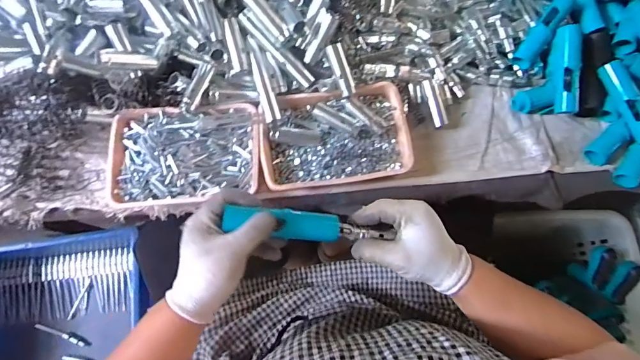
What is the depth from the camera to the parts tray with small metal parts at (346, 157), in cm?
52.8
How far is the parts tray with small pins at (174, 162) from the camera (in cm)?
51.4
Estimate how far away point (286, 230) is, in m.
0.382
